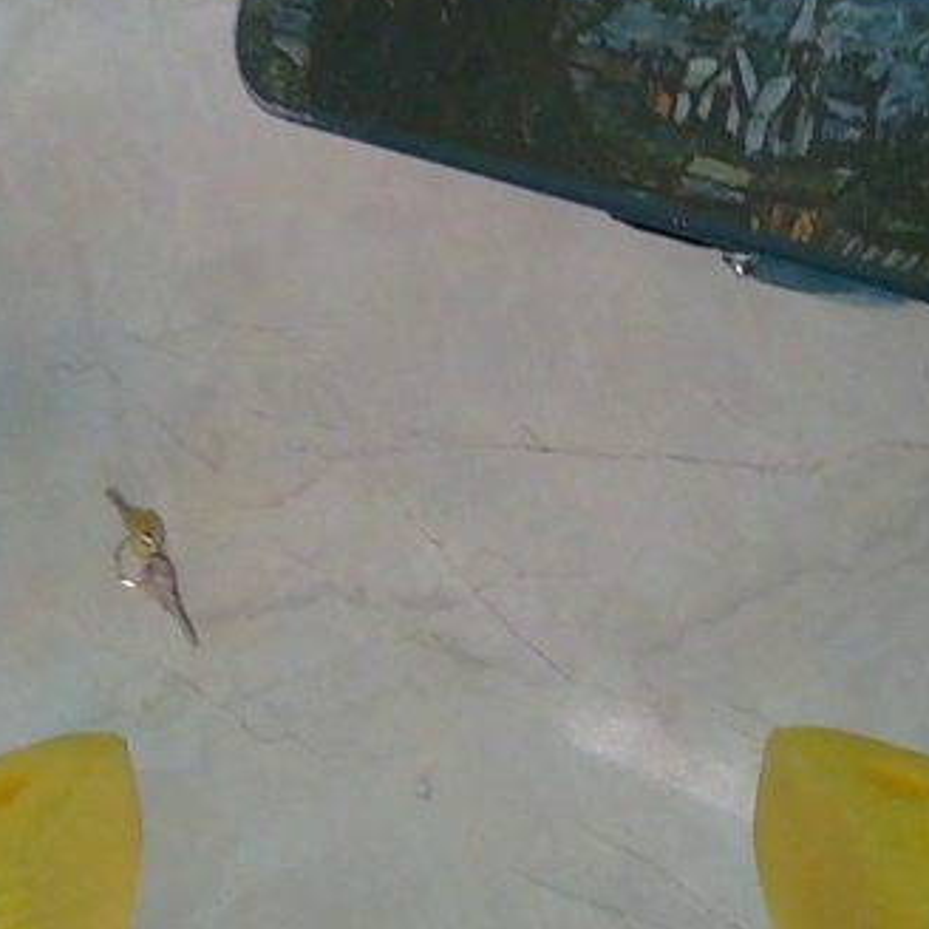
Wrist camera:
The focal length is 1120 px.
| the key @ (148, 559) from gripper fingertips | 26.3 cm |
